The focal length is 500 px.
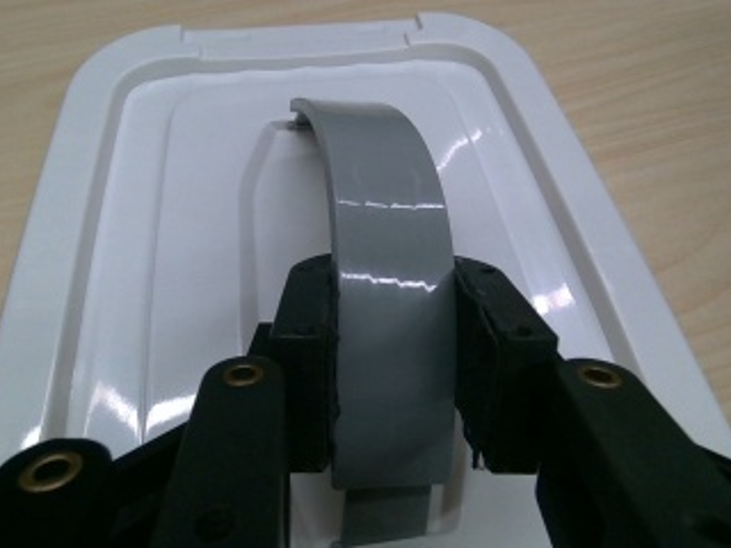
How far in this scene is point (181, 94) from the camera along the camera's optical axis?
0.192 meters

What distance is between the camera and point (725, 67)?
8.57 inches

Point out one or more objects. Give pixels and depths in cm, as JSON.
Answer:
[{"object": "white lid", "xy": [151, 229], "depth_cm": 16.4}, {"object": "grey arched handle", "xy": [387, 229], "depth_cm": 9.4}]

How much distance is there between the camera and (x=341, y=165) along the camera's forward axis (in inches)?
3.93

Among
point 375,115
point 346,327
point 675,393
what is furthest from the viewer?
point 675,393

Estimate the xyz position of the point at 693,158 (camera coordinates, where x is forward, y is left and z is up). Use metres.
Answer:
(0.192, -0.125, 0.044)

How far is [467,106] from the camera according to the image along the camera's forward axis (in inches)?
7.74

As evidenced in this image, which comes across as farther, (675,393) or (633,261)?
(633,261)

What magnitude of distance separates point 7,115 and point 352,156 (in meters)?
0.164

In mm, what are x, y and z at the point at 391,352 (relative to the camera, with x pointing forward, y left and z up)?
(89, -5, -14)

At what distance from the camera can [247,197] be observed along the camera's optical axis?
17.1 cm

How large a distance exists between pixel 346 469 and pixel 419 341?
2.7cm

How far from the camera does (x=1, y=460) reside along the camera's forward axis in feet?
0.403

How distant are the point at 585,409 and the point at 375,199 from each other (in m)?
0.053

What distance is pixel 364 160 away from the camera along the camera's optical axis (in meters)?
0.101

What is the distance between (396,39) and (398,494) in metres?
0.178

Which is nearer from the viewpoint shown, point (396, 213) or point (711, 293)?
point (396, 213)

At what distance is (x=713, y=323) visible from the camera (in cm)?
15.9
